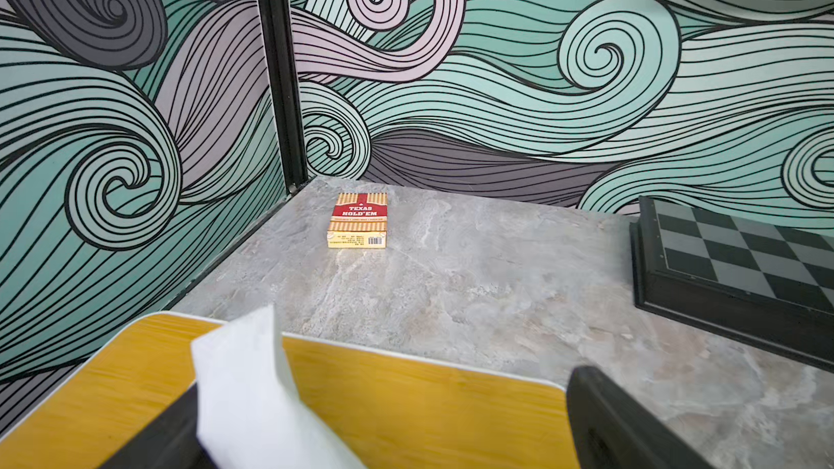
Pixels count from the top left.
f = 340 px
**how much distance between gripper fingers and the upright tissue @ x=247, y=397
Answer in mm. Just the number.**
43

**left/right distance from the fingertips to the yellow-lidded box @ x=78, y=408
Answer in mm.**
left by 121

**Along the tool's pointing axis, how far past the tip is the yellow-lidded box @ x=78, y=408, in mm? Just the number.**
18

